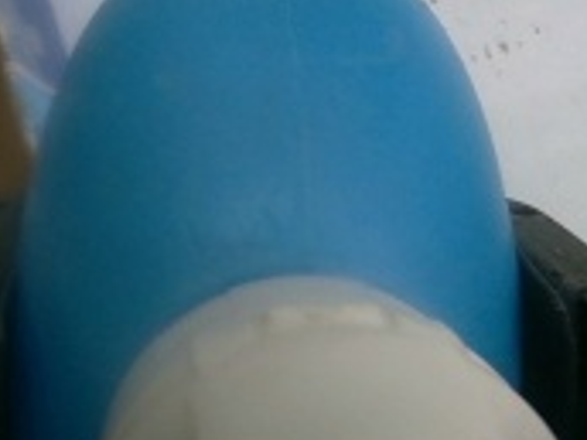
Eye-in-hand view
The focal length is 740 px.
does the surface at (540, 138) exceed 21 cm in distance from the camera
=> Yes.
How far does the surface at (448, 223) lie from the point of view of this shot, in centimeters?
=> Depth: 8.6 cm.
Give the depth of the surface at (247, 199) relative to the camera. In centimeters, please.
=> 7.6 cm.
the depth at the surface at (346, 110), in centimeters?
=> The surface at (346, 110) sits about 8.3 cm away.
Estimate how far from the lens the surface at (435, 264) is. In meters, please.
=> Roughly 0.083 m.
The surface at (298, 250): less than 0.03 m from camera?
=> No.
